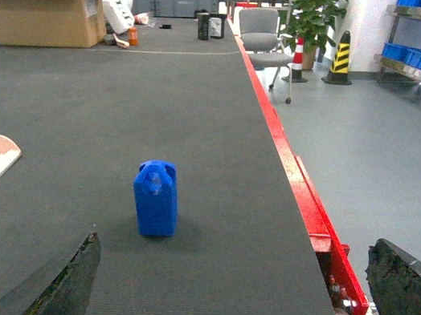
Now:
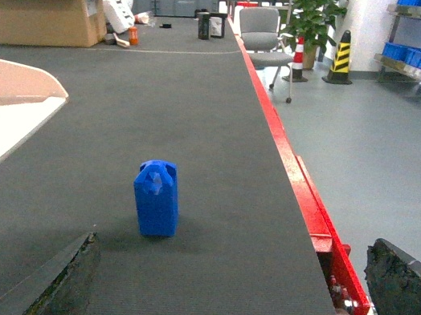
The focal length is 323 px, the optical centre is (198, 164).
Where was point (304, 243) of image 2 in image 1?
[303, 243]
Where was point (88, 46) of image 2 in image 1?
[88, 46]
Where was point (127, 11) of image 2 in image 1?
[126, 12]
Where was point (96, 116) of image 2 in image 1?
[95, 117]
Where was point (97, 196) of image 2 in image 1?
[97, 196]
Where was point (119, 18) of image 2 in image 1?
[119, 18]
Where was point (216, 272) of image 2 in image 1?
[215, 271]
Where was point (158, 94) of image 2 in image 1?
[158, 94]
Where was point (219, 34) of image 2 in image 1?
[219, 34]
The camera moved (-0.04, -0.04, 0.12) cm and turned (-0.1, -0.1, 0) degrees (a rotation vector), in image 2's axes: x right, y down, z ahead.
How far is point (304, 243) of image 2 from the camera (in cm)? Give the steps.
In image 1: (303, 243)
Lens distortion: small
Corrected for the turn = (303, 243) rotated by (0.1, 0.1, 0) degrees = (304, 242)
Parallax in y = 242 - 243 = -1 px, too small to triangulate
Depth by eye ~ 40.6 cm
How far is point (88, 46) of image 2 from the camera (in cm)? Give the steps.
In image 1: (88, 46)
Lens distortion: small
Corrected for the turn = (88, 46) rotated by (0.1, 0.1, 0) degrees = (89, 45)
Parallax in x = 89 - 88 = 1 px, too small to triangulate
Depth by eye ~ 157.3 cm
